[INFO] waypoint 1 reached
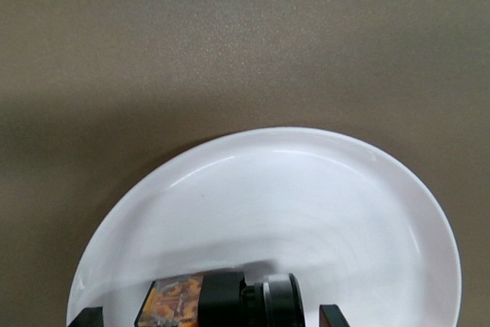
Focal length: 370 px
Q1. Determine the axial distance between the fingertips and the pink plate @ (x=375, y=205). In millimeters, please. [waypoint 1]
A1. 16

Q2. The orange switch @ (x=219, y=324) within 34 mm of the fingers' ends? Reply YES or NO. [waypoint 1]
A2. YES

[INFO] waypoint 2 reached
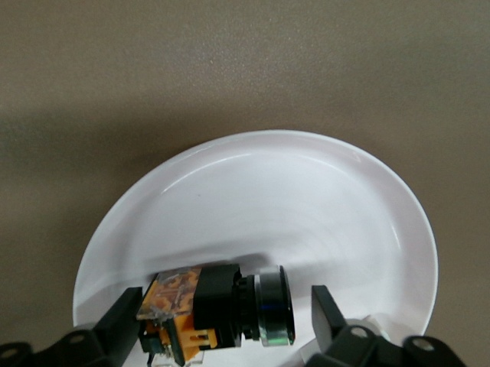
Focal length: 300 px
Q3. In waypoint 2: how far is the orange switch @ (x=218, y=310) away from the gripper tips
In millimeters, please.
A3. 41

